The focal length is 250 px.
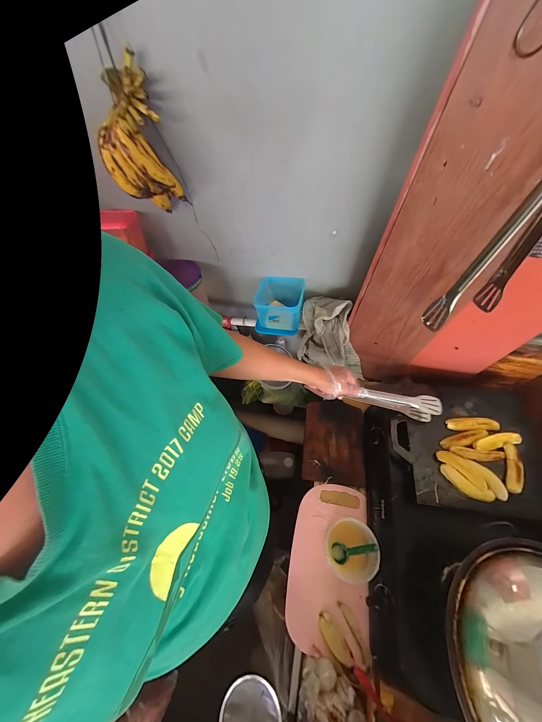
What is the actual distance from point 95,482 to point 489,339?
763 mm

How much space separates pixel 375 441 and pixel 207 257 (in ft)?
2.297

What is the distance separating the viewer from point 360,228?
57.5 cm

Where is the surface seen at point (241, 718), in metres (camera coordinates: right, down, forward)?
(-0.055, 0.661, 0.462)

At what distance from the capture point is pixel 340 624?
0.554m

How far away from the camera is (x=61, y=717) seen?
0.172m

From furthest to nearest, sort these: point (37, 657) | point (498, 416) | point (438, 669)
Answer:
point (498, 416) → point (438, 669) → point (37, 657)

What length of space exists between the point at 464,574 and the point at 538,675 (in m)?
0.134

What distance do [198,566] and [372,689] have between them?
19.00 inches

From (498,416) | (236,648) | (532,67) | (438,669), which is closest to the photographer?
(532,67)

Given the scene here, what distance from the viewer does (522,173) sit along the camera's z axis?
1.043 feet

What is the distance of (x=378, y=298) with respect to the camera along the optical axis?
553 mm

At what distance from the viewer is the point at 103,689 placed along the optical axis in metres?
0.189

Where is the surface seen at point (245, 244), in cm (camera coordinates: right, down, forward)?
(-7.1, -32.6, 70.1)

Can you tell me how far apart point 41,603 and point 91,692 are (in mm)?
105

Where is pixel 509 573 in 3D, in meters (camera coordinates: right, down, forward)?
(0.405, 0.361, 0.425)

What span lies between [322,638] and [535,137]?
3.010 ft

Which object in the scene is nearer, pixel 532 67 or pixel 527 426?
pixel 532 67

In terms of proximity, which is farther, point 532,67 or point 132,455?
point 532,67

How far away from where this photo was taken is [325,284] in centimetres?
71.9

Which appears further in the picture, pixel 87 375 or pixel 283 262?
pixel 283 262

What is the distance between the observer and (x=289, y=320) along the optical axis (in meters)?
0.674

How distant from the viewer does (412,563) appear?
582 mm
